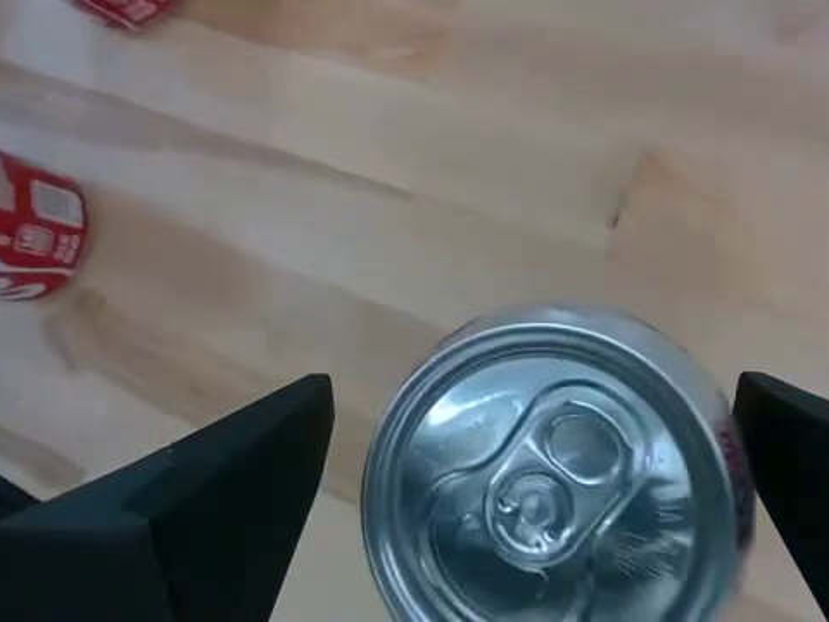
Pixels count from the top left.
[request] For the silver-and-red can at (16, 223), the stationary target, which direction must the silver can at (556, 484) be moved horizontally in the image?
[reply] left
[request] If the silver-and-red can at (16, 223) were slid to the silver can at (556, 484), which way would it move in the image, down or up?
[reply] down
